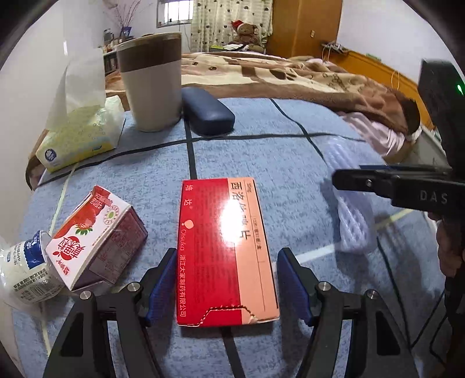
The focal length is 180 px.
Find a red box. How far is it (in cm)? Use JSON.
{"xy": [225, 274], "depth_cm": 9.3}
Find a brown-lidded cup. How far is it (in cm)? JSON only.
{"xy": [149, 62], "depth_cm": 13.2}
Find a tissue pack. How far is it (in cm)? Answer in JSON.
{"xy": [91, 130], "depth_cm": 14.4}
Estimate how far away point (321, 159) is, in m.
0.191
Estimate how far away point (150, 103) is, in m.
0.176
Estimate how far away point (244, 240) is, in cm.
10.6
